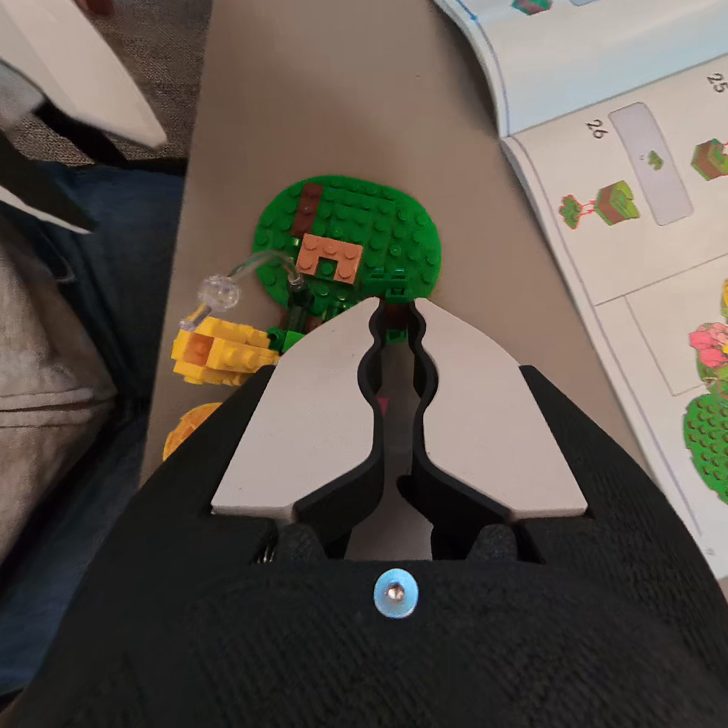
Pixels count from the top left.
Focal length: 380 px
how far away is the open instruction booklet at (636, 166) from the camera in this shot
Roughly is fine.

Approximately 15 centimetres.

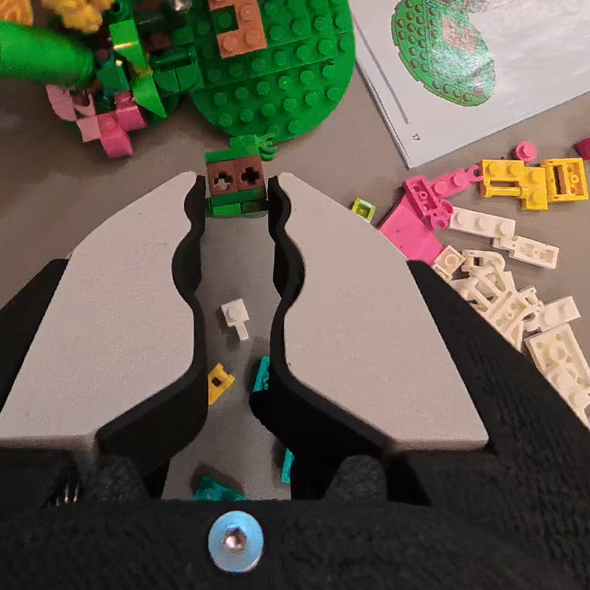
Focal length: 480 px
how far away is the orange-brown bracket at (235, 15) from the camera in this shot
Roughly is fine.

Approximately 15 centimetres.

